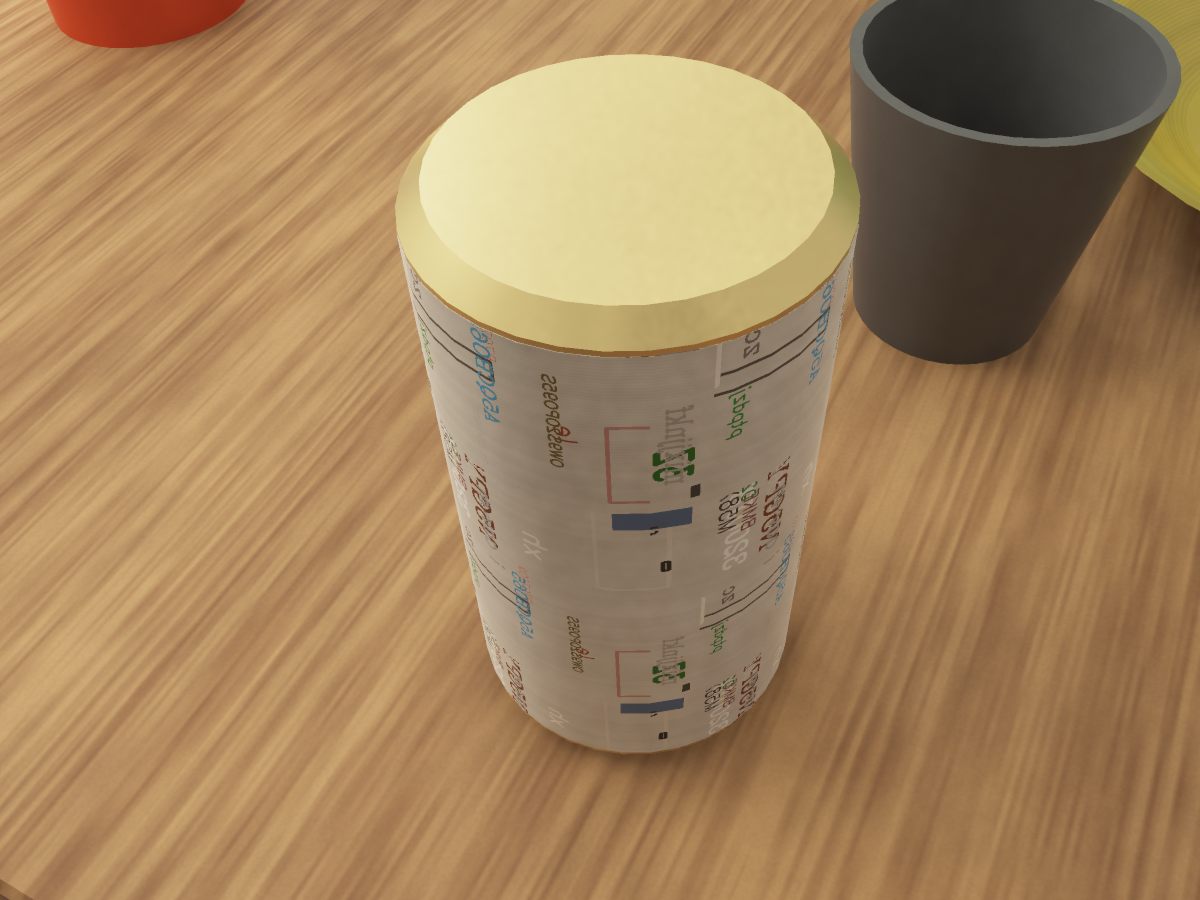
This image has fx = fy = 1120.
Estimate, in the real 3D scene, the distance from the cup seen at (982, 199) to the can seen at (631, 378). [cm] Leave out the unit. 14.1
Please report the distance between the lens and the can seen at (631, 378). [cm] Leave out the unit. 14.3
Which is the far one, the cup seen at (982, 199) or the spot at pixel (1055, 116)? spot at pixel (1055, 116)
